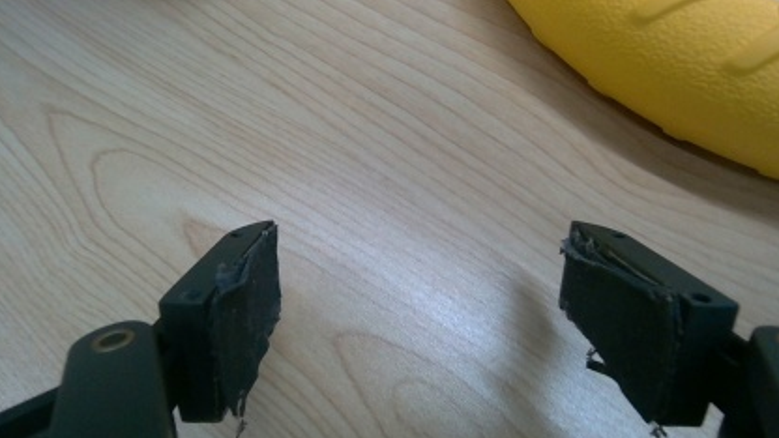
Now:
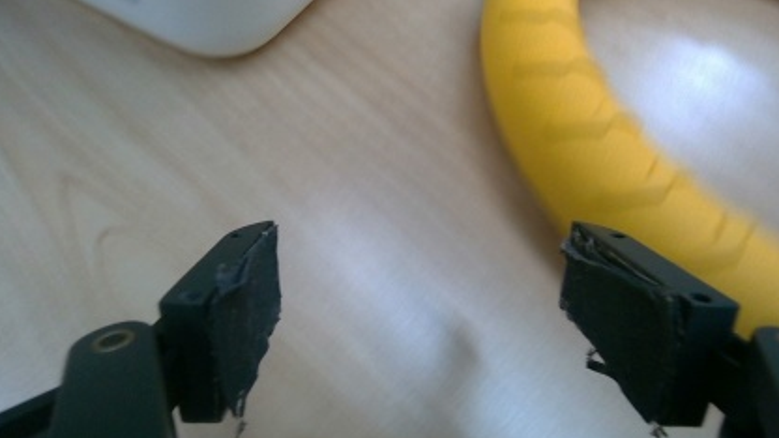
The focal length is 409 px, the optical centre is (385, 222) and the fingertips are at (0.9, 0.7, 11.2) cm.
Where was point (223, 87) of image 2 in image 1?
[204, 5]
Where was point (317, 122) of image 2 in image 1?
[309, 25]
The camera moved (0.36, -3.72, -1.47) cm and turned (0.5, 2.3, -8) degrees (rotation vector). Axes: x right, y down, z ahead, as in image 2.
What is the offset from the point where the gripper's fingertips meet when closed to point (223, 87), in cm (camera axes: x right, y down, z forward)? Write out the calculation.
Same point in image 1: (204, 5)
Lens distortion: small
Corrected for the turn = (204, 5) rotated by (-0.5, -2.3, 8) degrees = (217, -19)
Parallax in y = -19 − 87 = -106 px
Pixels from centre = -19 − 222 = -241 px
Depth = (focal length × move down − pixels from centre × move ahead) / parallax = (409 × (-3.72) − (-241) × (-1.47)) / (-106) = (-1521.48 − 354.27) / (-106) = -1875.75 / (-106) = 17.7 cm
Right of the camera = (x − centre x) × depth / focal length = (223 − 385) × 17.7 / 409 = -7.0 cm
Down from the camera = (y − centre y) × depth / focal length = (87 − 222) × 17.7 / 409 = -5.8 cm
From the fingertips = (right, down, depth) − fingertips = (-7.0, -5.8, 17.7) − (0.9, 0.7, 11.2) = (-7.9, -6.5, 6.5) cm
Between the fingers? no
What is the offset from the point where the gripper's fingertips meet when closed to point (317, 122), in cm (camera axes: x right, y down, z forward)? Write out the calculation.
Same point in image 1: (309, 25)
Lens distortion: small
Corrected for the turn = (309, 25) rotated by (-0.5, -2.3, 8) degrees = (320, 18)
Parallax in y = 18 − 122 = -104 px
Pixels from centre = 18 − 222 = -204 px
Depth = (focal length × move down − pixels from centre × move ahead) / parallax = (409 × (-3.72) − (-204) × (-1.47)) / (-104) = (-1521.48 − 299.88) / (-104) = -1821.36 / (-104) = 17.5 cm
Right of the camera = (x − centre x) × depth / focal length = (317 − 385) × 17.5 / 409 = -2.9 cm
Down from the camera = (y − centre y) × depth / focal length = (122 − 222) × 17.5 / 409 = -4.3 cm
From the fingertips = (right, down, depth) − fingertips = (-2.9, -4.3, 17.5) − (0.9, 0.7, 11.2) = (-3.8, -5.0, 6.3) cm
Between the fingers? no
